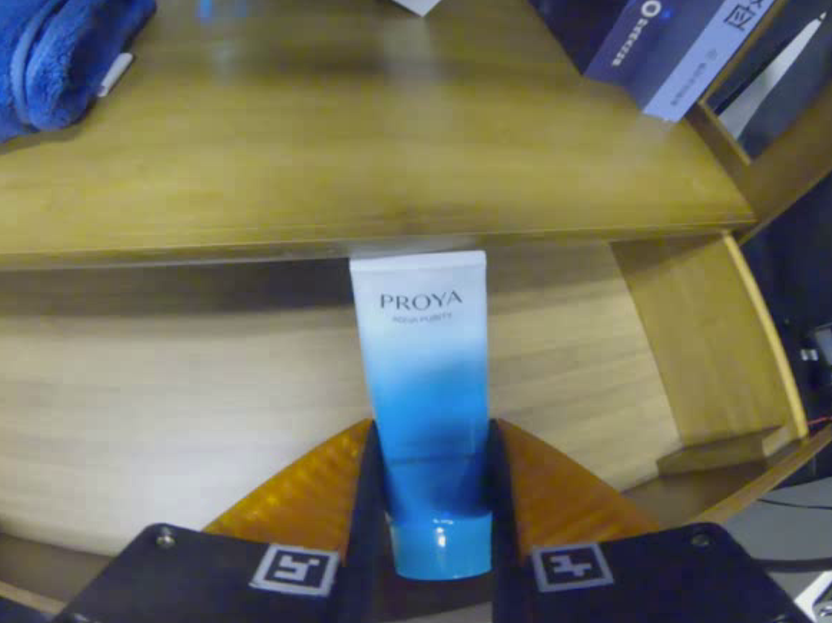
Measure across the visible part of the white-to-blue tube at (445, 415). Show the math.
Actual size ≈ 3.5 cm
Edge pixels: (374, 418), (489, 414)
Size in the image = √((489 − 374)² + (418 − 414)²) = 115 px
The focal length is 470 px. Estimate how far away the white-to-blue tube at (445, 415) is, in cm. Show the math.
Depth = focal length × actual size / size in the image = 470 × 3.5 / 115 = 14.3 cm
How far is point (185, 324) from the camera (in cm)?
22.1
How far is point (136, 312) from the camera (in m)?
0.216
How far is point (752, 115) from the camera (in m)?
0.849
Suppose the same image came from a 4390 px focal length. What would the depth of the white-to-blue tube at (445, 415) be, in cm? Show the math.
Depth = focal length × actual size / size in the image = 4390 × 3.5 / 115 = 133.6 cm
